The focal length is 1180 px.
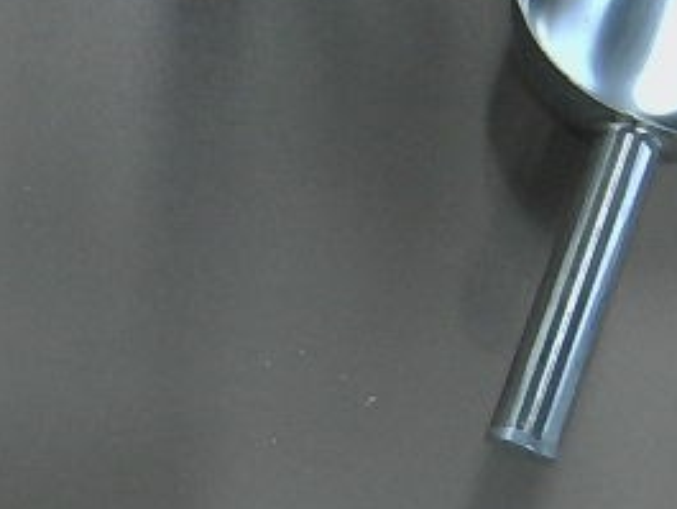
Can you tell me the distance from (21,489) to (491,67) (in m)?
0.197

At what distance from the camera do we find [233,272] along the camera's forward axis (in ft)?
1.206

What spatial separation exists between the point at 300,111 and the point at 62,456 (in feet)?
0.431

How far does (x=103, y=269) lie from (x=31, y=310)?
0.026 metres

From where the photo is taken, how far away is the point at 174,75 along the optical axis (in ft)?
1.234

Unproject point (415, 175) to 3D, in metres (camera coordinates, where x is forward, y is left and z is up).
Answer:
(0.377, -0.023, 0.025)

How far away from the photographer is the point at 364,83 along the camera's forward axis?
14.97 inches

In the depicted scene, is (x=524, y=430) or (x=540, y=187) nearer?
(x=524, y=430)

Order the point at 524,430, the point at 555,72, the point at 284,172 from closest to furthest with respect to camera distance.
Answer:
the point at 524,430, the point at 555,72, the point at 284,172

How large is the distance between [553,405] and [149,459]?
0.122 metres

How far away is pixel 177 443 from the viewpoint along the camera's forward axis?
358 mm

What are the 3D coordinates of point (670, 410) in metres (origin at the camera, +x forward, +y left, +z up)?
(0.371, -0.098, -0.047)

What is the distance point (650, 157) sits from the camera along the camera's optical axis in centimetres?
33.7

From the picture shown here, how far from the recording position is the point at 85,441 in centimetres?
35.6

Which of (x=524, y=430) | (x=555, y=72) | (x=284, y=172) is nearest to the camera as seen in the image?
(x=524, y=430)

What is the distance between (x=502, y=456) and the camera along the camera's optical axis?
365 mm

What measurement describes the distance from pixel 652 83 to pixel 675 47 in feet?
0.043

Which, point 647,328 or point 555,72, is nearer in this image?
point 555,72

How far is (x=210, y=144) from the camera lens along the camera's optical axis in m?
0.373

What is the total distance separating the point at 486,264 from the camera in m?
0.374

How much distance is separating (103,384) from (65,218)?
0.177 feet

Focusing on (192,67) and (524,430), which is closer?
(524,430)

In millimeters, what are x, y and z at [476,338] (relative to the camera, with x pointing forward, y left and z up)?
(370, -41, -26)
